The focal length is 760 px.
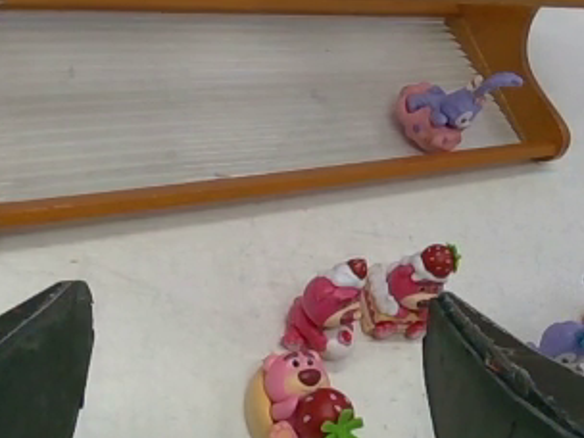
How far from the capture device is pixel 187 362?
1.394 ft

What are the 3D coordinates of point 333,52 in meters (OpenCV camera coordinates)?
(0.034, -0.139, 0.632)

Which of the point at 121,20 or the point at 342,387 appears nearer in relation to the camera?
the point at 342,387

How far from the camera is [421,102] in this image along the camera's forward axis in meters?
0.595

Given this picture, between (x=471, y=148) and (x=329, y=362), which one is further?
(x=471, y=148)

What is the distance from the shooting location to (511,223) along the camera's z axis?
0.610 metres

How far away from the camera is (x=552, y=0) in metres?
0.513

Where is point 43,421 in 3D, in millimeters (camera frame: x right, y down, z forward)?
(-40, 32, 120)

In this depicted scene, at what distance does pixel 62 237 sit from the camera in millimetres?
435

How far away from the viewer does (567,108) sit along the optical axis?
2.445ft

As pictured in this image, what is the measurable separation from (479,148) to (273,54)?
0.182 metres

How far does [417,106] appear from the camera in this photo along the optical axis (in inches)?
23.41

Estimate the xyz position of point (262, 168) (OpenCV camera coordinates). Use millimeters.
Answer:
(-21, -36, 531)

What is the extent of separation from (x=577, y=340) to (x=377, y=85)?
10.43 inches

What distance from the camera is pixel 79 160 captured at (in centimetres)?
46.9

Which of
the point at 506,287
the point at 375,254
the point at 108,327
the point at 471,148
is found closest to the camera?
the point at 108,327

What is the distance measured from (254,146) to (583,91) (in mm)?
410

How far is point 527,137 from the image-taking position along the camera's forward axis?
26.52 inches

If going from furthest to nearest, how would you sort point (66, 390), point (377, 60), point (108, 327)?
point (377, 60)
point (108, 327)
point (66, 390)

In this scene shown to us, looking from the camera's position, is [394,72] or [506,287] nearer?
[506,287]

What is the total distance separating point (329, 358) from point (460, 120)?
0.231 meters

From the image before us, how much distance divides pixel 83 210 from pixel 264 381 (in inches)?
5.49

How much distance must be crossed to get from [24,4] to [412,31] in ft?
1.154
